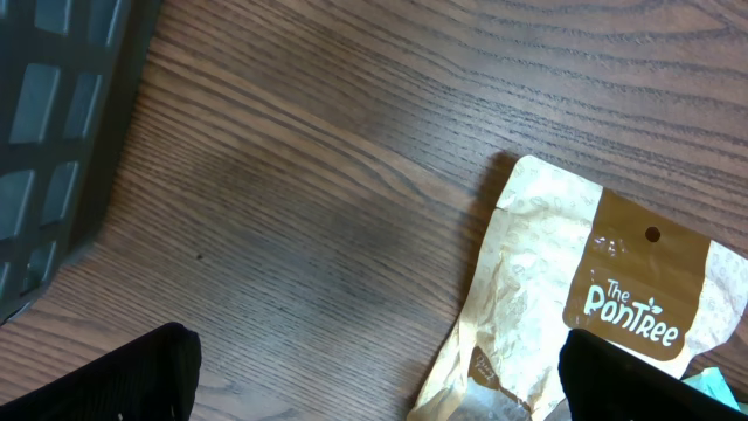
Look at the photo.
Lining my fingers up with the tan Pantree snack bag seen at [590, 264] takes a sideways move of 99 mm to the right.
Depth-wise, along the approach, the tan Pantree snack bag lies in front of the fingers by 74 mm.
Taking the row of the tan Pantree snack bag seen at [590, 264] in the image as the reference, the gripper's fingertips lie below it.
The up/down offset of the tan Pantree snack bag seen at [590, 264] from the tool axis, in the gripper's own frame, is 26 mm down.
